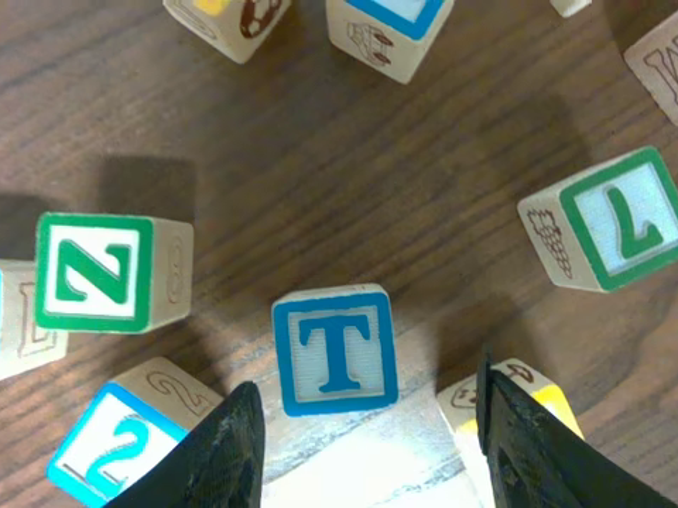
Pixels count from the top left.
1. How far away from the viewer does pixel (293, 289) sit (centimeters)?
about 14.7 centimetres
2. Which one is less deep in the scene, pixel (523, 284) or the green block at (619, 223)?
the green block at (619, 223)
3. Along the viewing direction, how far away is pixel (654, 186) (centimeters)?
about 11.3 centimetres
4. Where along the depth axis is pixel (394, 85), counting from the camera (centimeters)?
about 14.6 centimetres
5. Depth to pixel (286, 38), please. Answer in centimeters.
about 14.7 centimetres
